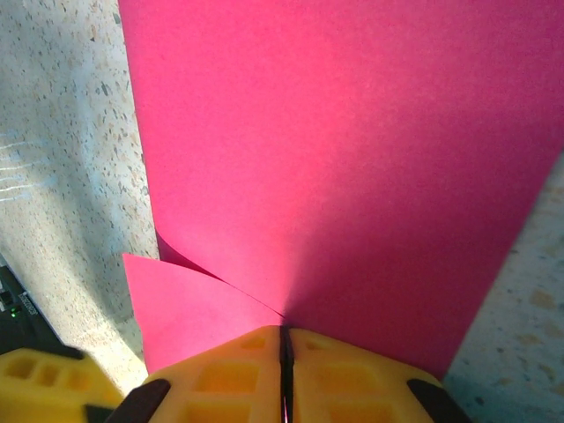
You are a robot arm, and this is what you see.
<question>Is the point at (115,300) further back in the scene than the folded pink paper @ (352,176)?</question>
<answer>Yes</answer>
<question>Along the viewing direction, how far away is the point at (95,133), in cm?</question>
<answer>It's about 13.7 cm away.</answer>
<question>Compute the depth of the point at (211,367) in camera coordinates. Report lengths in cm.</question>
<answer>Close to 6.8 cm.</answer>
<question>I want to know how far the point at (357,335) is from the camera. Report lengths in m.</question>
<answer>It's roughly 0.077 m from the lens.</answer>
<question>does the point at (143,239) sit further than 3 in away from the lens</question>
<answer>Yes</answer>
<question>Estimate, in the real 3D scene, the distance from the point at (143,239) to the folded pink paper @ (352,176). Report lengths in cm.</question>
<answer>They're about 10.0 cm apart.</answer>
